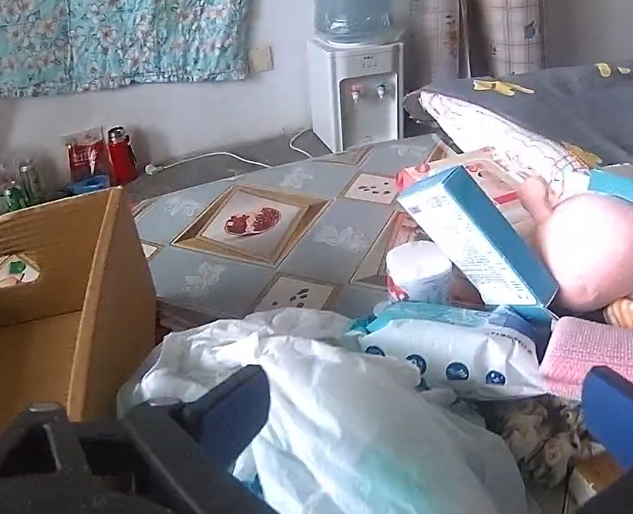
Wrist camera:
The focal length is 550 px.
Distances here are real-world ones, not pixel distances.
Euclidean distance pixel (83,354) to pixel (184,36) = 171.9 cm
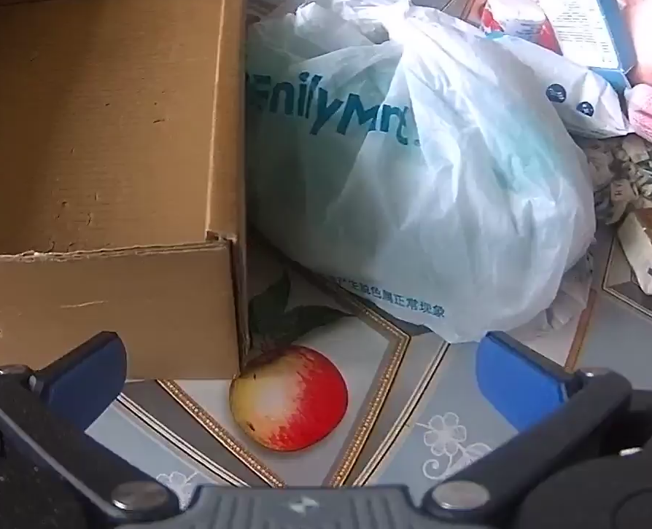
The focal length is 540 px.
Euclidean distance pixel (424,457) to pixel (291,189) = 15.7 cm
